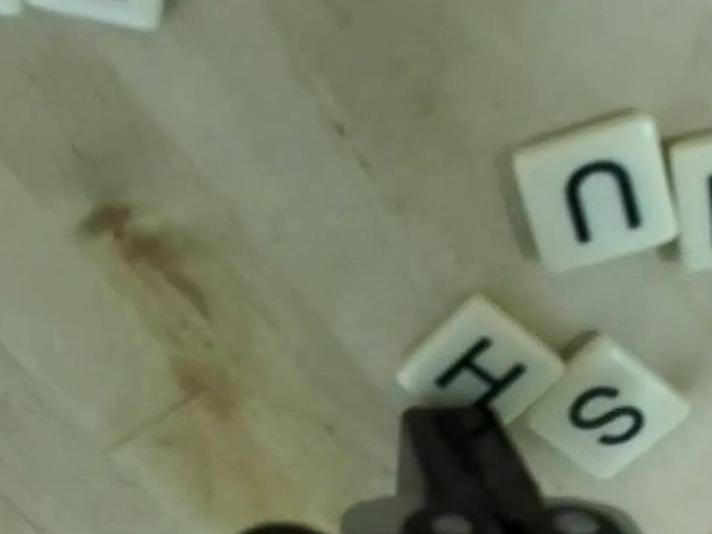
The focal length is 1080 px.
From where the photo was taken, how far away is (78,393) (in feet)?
0.577

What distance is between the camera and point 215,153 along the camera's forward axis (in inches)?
6.18

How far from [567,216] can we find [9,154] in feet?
0.268

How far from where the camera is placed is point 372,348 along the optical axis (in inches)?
6.67

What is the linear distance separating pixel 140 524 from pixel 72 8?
0.299 feet

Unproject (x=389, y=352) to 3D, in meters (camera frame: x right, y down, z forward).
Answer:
(0.005, 0.014, 0.170)

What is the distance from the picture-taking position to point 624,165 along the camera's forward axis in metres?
0.152

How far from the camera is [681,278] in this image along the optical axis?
161 millimetres

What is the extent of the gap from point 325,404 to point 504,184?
4.6 centimetres

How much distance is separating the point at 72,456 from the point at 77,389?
1.4 cm

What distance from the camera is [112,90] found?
0.154 metres

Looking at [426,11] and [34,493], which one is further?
[34,493]

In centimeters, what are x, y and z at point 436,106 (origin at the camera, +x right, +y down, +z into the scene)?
(1.1, -2.2, 15.3)

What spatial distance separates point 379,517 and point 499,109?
0.060m

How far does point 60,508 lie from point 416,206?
0.085 metres

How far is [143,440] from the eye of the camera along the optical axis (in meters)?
0.179

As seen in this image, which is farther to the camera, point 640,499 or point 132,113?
point 640,499

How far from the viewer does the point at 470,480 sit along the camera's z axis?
142mm

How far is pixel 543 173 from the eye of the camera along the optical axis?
154 millimetres

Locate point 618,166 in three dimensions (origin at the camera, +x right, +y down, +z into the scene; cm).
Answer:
(3.5, -1.3, 15.3)

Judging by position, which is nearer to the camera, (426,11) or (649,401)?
(426,11)
